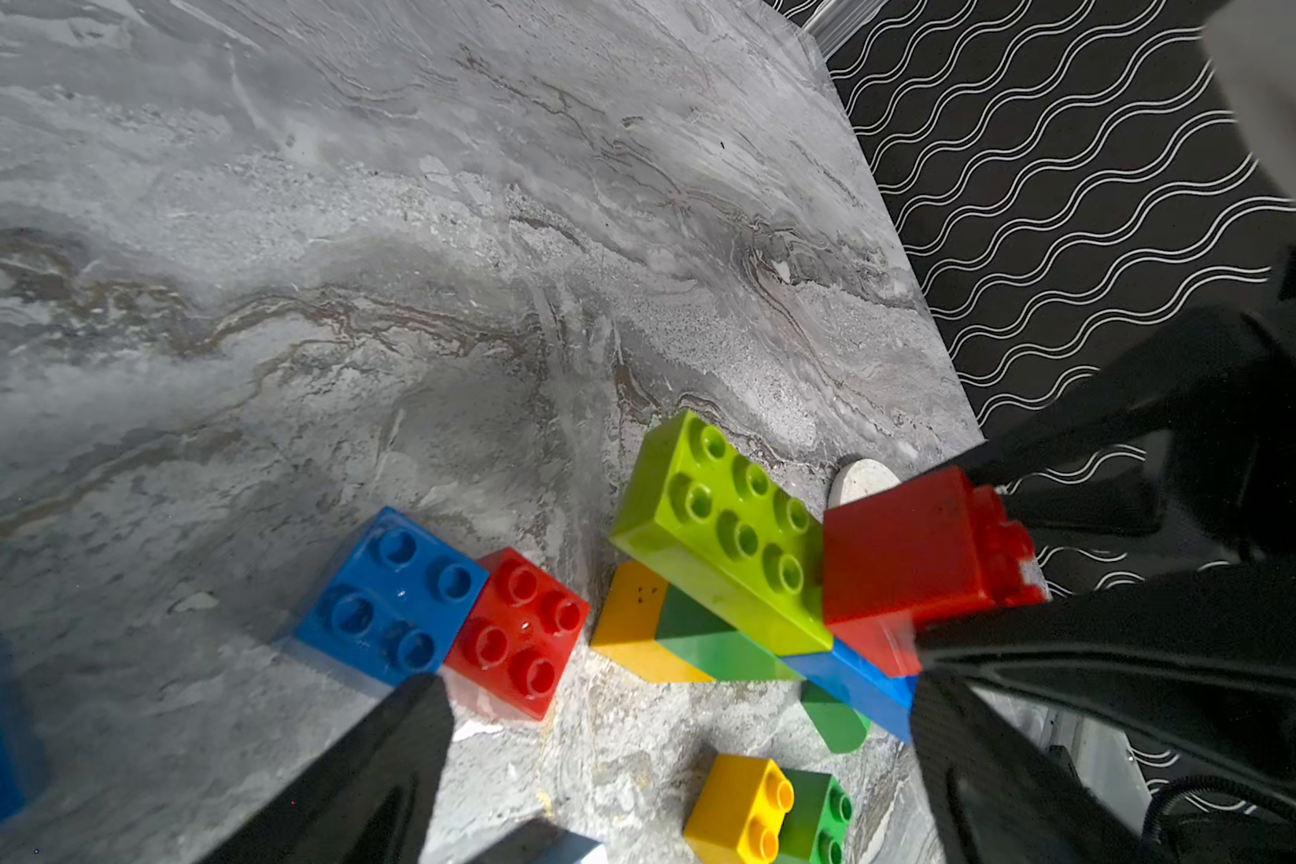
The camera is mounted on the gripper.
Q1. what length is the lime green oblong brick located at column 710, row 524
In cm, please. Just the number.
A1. 5.8

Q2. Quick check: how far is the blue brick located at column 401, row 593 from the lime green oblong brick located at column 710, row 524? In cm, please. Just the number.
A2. 7.6

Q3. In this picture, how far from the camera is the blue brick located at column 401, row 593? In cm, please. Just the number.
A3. 12.7

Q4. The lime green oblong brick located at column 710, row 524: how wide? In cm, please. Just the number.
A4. 3.4

